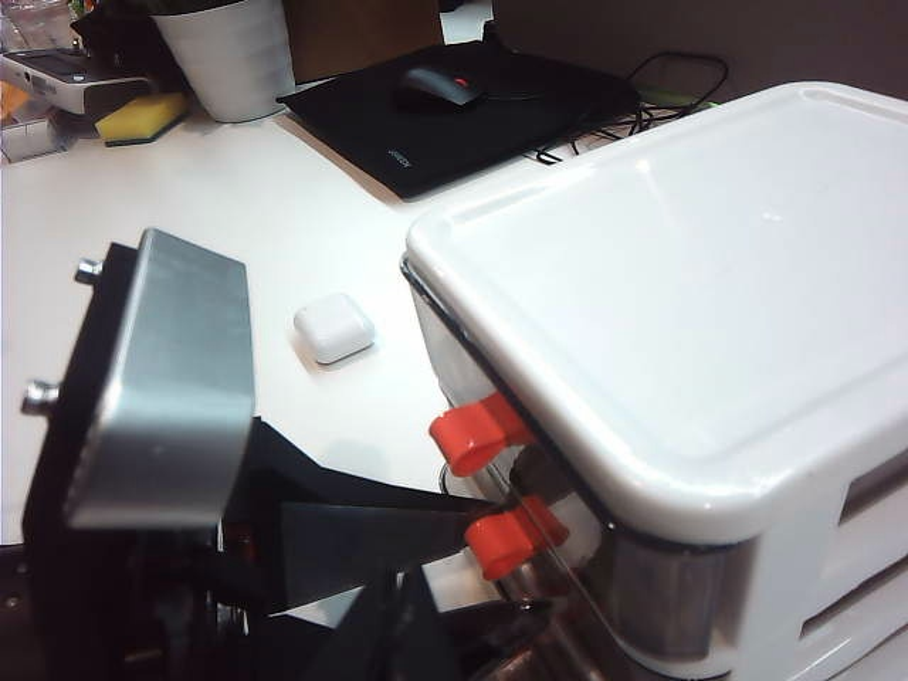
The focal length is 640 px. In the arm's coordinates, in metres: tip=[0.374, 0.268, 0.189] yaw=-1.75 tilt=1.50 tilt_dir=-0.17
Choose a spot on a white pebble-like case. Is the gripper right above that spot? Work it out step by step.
White pebble-like case: pixel (336, 327)
Where the gripper would land: (408, 615)
Offset right in the picture ≈ -0.093 m
Offset up in the picture ≈ 0.279 m
Picture right, in the arm's axes = (cos(yaw), sin(yaw)) = (cos(-1.75), sin(-1.75)) = (-0.178, -0.984)
Picture up, in the arm's axes = (-sin(yaw), cos(yaw)) = (0.984, -0.178)
Move = offset right × picture right + offset up × picture up = -0.093 × (-0.178, -0.984) + 0.279 × (0.984, -0.178) = (0.291, 0.042) m
Target = tip + move = (0.374, 0.268) + (0.291, 0.042) = (0.665, 0.310) m
Distance to move = √(0.291² + 0.042²) = 0.294 m
Lined up (within 0.02 m)? 0.294 ≥ 0.02, so no
